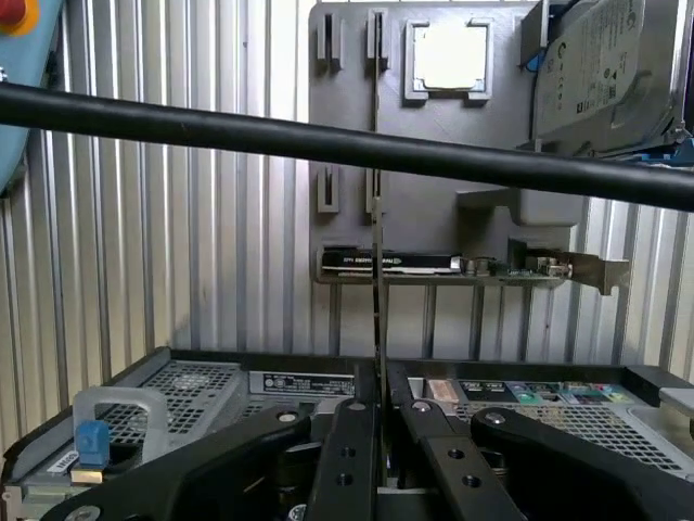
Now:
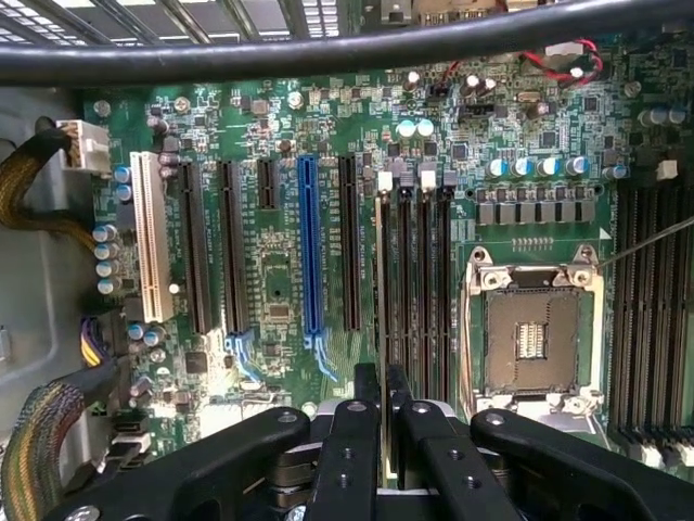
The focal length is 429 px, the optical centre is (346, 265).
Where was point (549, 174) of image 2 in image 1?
hidden
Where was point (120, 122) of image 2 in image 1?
hidden
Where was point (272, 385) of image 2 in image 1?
out of view
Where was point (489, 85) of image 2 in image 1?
hidden
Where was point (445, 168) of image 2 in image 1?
hidden
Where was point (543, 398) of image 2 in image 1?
out of view
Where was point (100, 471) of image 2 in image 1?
out of view
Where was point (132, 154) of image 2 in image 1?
hidden
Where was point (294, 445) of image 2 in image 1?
on the gripper
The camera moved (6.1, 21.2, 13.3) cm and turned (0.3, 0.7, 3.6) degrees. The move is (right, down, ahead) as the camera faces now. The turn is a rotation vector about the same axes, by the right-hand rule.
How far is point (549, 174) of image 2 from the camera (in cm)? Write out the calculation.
Same point in image 1: hidden, so can't triangulate
Estimated depth ≈ 21.2 cm
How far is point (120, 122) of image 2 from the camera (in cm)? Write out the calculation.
Same point in image 1: hidden, so can't triangulate
Estimated depth ≈ 22.0 cm
